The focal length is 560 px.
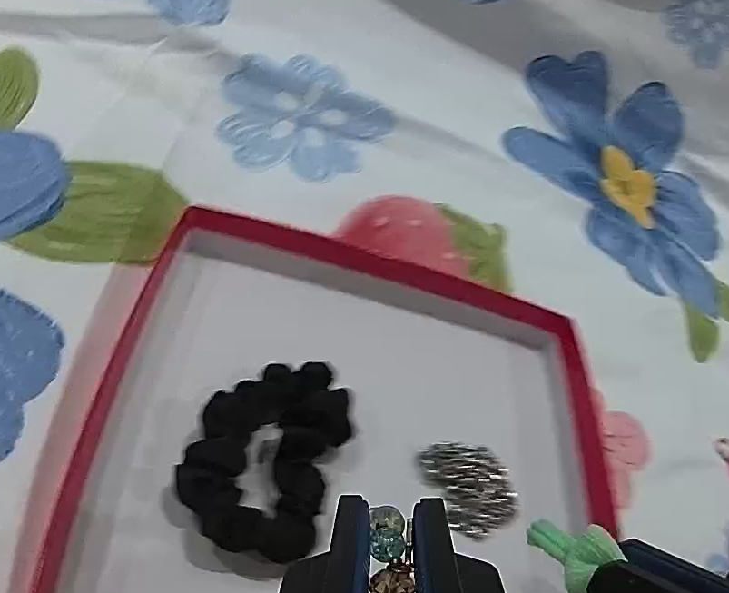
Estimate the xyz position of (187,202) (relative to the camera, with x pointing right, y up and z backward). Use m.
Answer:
(-0.093, 0.051, -0.283)

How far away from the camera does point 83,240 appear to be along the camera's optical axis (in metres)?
0.233

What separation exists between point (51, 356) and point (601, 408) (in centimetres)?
28.2

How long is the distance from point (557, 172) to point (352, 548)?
1.323ft

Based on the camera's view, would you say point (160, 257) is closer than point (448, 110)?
Yes

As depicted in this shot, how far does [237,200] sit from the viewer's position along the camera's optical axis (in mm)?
301

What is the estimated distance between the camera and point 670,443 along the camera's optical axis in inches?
11.89

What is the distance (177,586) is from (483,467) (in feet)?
0.461

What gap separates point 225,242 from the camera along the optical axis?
270 mm

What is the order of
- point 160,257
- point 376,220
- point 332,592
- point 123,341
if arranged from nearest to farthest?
point 332,592, point 123,341, point 160,257, point 376,220

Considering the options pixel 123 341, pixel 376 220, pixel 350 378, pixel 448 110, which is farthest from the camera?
pixel 448 110

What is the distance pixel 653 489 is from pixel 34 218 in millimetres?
349

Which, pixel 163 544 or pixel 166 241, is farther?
pixel 166 241

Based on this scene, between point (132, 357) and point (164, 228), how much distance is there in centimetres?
7.8

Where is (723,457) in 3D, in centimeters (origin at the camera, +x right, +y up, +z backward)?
(24.6, -10.3, -31.5)

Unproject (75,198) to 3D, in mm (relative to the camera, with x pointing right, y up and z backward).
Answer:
(-139, 51, -244)

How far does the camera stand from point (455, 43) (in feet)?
1.409

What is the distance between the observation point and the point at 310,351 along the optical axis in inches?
9.97

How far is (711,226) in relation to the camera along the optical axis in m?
0.524

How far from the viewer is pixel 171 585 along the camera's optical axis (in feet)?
0.527

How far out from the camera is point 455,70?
426mm

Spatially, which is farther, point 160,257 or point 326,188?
point 326,188

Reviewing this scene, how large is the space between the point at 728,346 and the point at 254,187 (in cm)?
40.4
